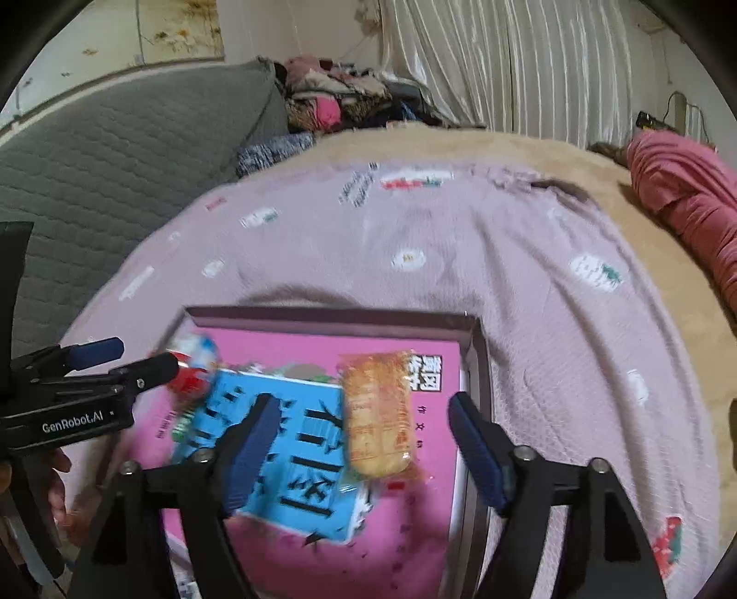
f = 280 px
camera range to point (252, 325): 11 in.
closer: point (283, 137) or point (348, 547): Point (348, 547).
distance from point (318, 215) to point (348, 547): 16 in.
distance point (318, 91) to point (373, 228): 58 in.
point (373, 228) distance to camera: 14 in.
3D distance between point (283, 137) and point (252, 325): 46 in.
